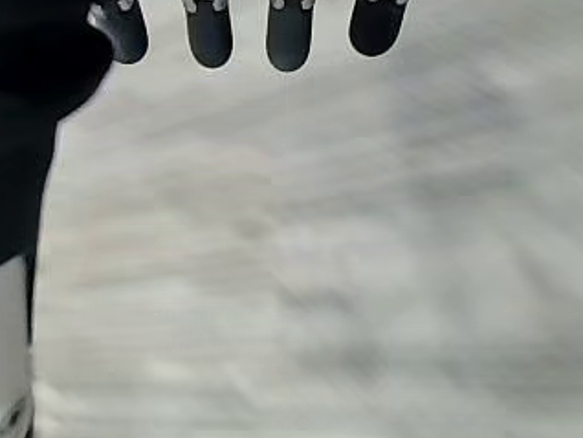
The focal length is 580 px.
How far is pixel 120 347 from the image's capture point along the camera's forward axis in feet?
2.974

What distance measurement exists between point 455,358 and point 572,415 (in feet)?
0.377

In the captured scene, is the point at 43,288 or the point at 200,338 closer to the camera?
the point at 200,338

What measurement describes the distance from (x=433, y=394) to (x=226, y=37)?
565 mm

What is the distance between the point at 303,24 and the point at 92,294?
33.26 inches

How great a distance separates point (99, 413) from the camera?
935 millimetres

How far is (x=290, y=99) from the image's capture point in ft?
2.401

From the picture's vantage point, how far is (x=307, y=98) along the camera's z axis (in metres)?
0.720

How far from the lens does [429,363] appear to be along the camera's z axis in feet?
2.153

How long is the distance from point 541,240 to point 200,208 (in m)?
0.435

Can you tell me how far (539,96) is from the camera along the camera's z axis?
1.938 feet

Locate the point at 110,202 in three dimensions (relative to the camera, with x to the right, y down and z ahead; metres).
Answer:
(-0.292, -0.026, 0.907)

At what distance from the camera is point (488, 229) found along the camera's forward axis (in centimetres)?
62.1

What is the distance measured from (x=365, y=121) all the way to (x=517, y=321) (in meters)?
0.268

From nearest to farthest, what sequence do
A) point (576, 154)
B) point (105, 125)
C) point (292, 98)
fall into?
point (576, 154) < point (292, 98) < point (105, 125)

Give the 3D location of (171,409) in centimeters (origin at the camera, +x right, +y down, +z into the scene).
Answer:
(-17.9, 28.1, 85.4)

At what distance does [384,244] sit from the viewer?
67.7 centimetres

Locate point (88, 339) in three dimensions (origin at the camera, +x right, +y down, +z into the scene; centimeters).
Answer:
(-33.8, 20.1, 94.5)

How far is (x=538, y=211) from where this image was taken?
598 millimetres

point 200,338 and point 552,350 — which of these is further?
point 200,338

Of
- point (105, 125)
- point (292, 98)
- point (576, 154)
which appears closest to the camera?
point (576, 154)

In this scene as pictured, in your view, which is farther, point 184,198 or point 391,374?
point 184,198

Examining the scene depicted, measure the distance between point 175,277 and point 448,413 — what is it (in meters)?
0.408
